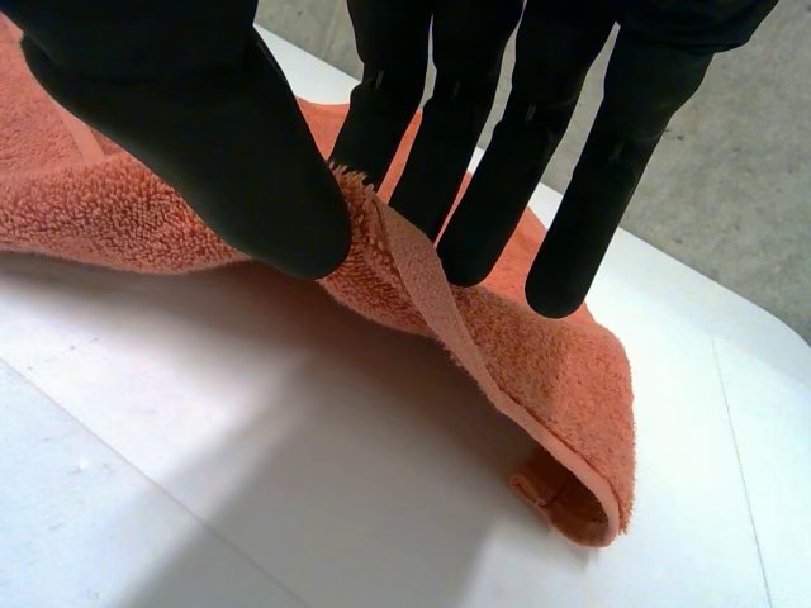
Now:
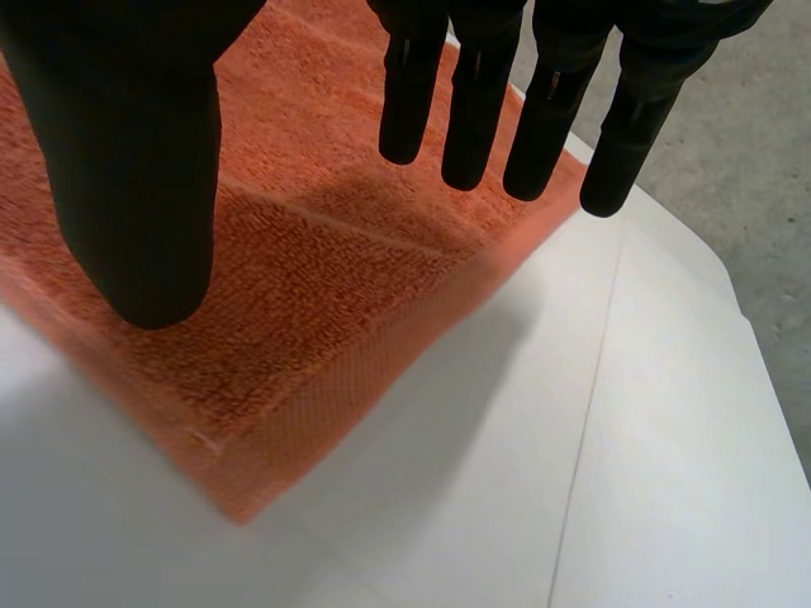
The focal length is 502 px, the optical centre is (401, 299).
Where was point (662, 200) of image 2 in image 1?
[726, 283]
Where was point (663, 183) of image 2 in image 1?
[725, 267]
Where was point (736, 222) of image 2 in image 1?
[809, 297]
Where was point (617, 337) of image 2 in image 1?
[759, 497]
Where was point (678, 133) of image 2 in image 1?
[733, 221]
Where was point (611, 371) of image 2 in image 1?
[771, 547]
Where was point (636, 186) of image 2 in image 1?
[699, 274]
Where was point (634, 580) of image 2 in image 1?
out of view
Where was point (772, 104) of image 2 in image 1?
out of view
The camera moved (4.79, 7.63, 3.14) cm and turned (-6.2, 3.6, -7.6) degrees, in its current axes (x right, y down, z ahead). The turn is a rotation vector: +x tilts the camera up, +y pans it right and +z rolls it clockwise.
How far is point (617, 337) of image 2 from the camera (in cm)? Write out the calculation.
Match in image 1: (759, 497)
Lens distortion: small
Corrected for the turn = (759, 497) rotated by (6.2, -3.6, 7.6) degrees = (678, 470)
Disparity in y = 470 - 337 = 133 px
Pixels from centre = 470 - 299 = 171 px
Depth = (focal length * move down - pixels from centre * move ahead) / disparity = (502 * 7.63 - 171 * 3.14) / 133 = (3830.26 - 536.94) / 133 = 3293.32 / 133 = 24.8 cm
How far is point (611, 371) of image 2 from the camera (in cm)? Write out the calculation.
Match in image 1: (771, 547)
Lens distortion: small
Corrected for the turn = (771, 547) rotated by (6.2, -3.6, 7.6) degrees = (679, 514)
Disparity in y = 514 - 371 = 143 px
Pixels from centre = 514 - 299 = 215 px
Depth = (focal length * move down - pixels from centre * move ahead) / disparity = (502 * 7.63 - 215 * 3.14) / 143 = (3830.26 - 675.1) / 143 = 3155.16 / 143 = 22.1 cm
